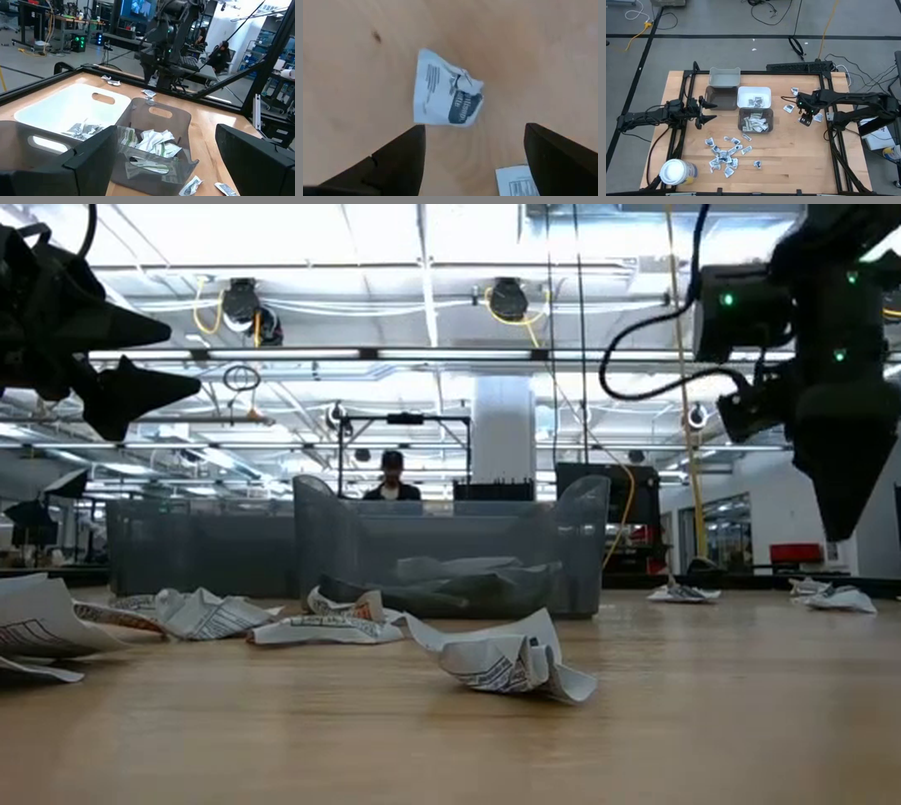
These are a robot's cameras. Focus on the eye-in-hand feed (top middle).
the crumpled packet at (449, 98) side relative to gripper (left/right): left
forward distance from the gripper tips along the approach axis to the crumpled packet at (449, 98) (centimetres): 4.9
